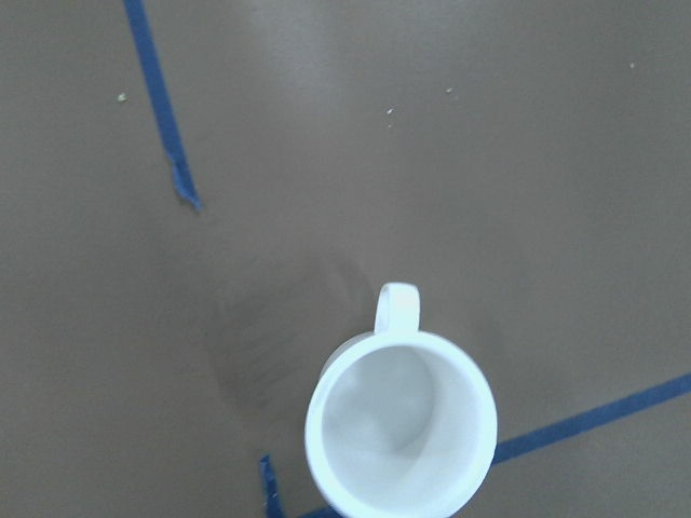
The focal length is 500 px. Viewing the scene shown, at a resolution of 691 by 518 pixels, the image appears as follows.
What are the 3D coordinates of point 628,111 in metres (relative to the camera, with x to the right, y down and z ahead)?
(0.167, -0.088, 0.295)

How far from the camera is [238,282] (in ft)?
0.900

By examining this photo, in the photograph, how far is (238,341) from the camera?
0.275 m

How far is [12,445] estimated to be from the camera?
256mm

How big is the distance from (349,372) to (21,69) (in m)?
0.240

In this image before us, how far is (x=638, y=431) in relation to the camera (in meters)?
0.289

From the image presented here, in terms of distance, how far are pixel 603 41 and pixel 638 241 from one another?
0.393 ft

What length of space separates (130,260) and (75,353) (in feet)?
0.187

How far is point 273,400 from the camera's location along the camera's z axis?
0.276 metres

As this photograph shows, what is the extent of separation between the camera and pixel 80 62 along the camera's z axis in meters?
0.266

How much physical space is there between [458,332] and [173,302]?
15.8 cm

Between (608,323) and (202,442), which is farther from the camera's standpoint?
(608,323)

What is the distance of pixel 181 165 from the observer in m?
0.272

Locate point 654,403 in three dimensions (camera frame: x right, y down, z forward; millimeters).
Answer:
(180, 83, 291)

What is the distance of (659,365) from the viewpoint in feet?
0.960

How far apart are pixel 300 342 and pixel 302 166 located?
9.7 centimetres

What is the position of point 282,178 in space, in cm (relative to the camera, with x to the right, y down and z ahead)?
(-3.4, -4.5, 27.3)

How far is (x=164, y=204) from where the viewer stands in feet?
0.889

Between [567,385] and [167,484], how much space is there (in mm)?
228
